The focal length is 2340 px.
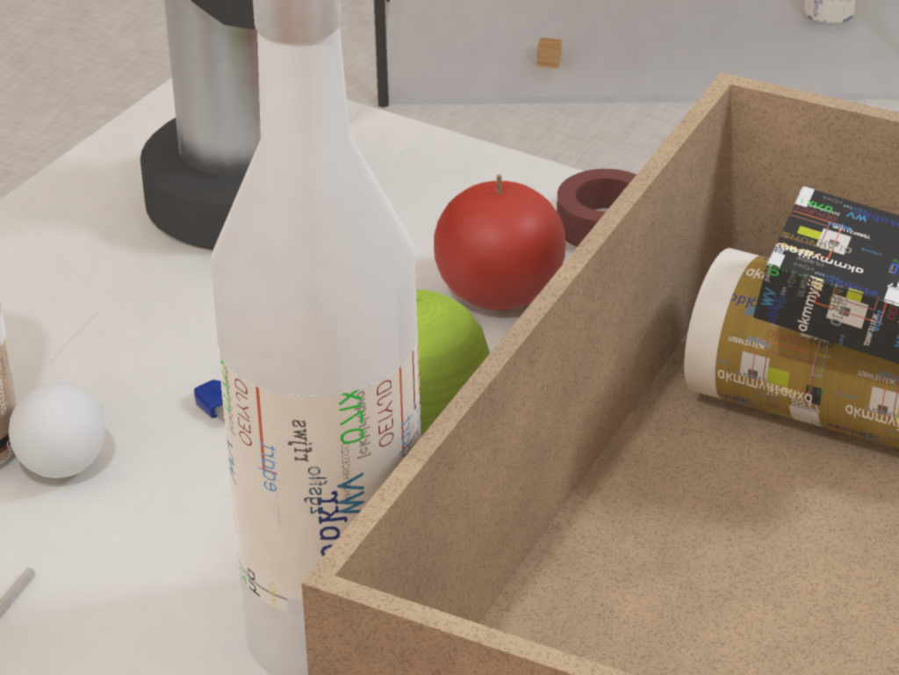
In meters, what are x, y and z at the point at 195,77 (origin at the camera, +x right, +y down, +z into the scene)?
(-0.127, -0.130, 1.172)

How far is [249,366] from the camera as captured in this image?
861 mm

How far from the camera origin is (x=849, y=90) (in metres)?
2.772

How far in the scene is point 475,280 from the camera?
1130 millimetres

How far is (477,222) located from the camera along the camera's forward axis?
1.126m

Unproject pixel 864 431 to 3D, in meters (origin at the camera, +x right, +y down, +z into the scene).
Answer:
(0.185, 0.042, 1.043)

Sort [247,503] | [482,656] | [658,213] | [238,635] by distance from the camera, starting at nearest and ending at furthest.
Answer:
[482,656], [247,503], [238,635], [658,213]

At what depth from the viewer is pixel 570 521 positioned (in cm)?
102.5

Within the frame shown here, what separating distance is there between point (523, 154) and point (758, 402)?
0.898 feet

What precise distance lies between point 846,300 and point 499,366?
162mm

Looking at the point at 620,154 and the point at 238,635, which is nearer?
the point at 238,635

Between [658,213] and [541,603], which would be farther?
[658,213]

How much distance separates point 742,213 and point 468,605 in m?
0.282

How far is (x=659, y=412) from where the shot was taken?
1087 mm

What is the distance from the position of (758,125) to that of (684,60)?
1.757 meters

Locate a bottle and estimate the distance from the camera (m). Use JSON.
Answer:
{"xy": [308, 329], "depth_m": 0.841}

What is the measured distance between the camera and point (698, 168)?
1087 mm

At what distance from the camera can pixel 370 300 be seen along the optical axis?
84.4cm
